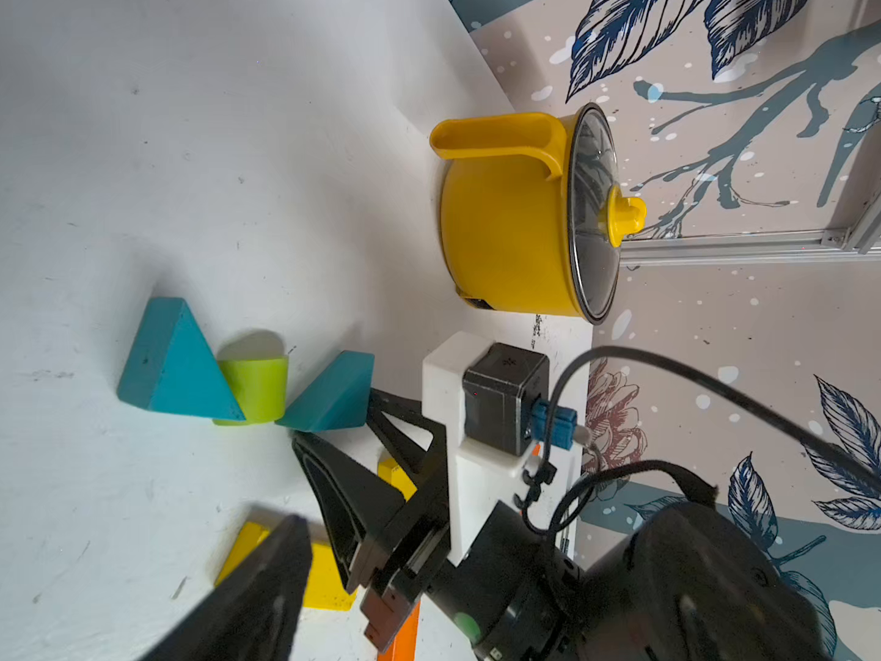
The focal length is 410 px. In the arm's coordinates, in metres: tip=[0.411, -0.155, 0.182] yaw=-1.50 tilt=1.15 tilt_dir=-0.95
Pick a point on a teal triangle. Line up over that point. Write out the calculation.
Teal triangle: at (170, 380)
Spot straight below the gripper: (132, 433)
Error right in the image ≈ 0.000 m
Error up in the image ≈ 0.023 m
Image right, in the arm's axes = (cos(yaw), sin(yaw)) = (cos(-1.50), sin(-1.50)) = (0.071, -0.997)
Image up, in the arm's axes = (-sin(yaw), cos(yaw)) = (0.997, 0.071)
Move = error right × image right + error up × image up = 0.000 × (0.071, -0.997) + 0.023 × (0.997, 0.071) = (0.023, 0.002) m
New position = tip + move = (0.411, -0.155) + (0.023, 0.002) = (0.434, -0.153) m
Length of the move = √(0.023² + 0.002²) = 0.023 m
Lined up to begin with (within 0.02 m)? 0.023 ≥ 0.02, so no
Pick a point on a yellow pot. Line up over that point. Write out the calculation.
Yellow pot: at (537, 212)
Spot straight below the gripper: (132, 433)
Error right in the image ≈ 0.199 m
Error up in the image ≈ 0.114 m
Image right, in the arm's axes = (cos(yaw), sin(yaw)) = (cos(-1.50), sin(-1.50)) = (0.071, -0.997)
Image up, in the arm's axes = (-sin(yaw), cos(yaw)) = (0.997, 0.071)
Move = error right × image right + error up × image up = 0.199 × (0.071, -0.997) + 0.114 × (0.997, 0.071) = (0.128, -0.190) m
New position = tip + move = (0.411, -0.155) + (0.128, -0.190) = (0.539, -0.345) m
Length of the move = √(0.128² + (-0.190)²) = 0.229 m
Lined up to begin with (within 0.02 m)? 0.229 ≥ 0.02, so no
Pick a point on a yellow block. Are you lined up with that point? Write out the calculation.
Yellow block: at (325, 594)
Spot straight below the gripper: (132, 433)
Error right in the image ≈ 0.089 m
Error up in the image ≈ -0.108 m
Image right, in the arm's axes = (cos(yaw), sin(yaw)) = (cos(-1.50), sin(-1.50)) = (0.071, -0.997)
Image up, in the arm's axes = (-sin(yaw), cos(yaw)) = (0.997, 0.071)
Move = error right × image right + error up × image up = 0.089 × (0.071, -0.997) + (-0.108) × (0.997, 0.071) = (-0.101, -0.096) m
New position = tip + move = (0.411, -0.155) + (-0.101, -0.096) = (0.310, -0.251) m
Length of the move = √((-0.101)² + (-0.096)²) = 0.139 m
Lined up (within 0.02 m)? 0.139 ≥ 0.02, so no
